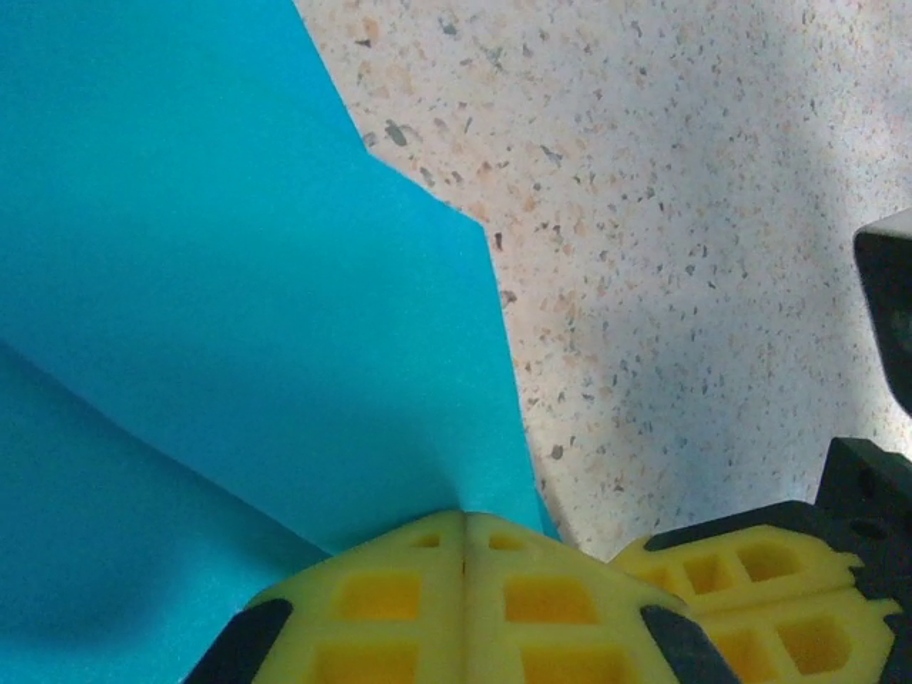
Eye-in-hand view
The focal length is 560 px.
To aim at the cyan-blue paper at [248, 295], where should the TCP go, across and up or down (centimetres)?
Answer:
2.9 left, then 4.5 up
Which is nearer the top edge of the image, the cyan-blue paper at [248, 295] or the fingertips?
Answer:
the cyan-blue paper at [248, 295]
